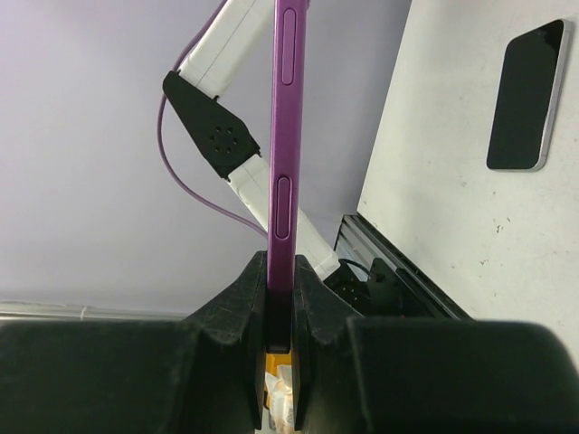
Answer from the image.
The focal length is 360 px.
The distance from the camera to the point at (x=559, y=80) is 33.4cm.
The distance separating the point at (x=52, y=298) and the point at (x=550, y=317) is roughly 85.3cm.
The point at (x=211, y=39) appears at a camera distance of 41.8cm.
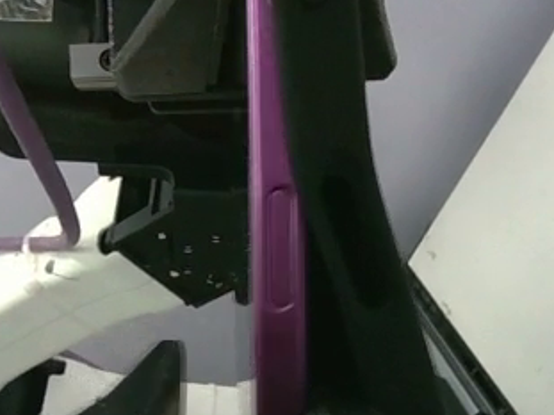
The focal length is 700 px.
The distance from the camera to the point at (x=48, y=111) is 25.8cm.
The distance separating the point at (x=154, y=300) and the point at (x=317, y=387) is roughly 22.9cm.
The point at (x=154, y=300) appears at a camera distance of 33.0cm.
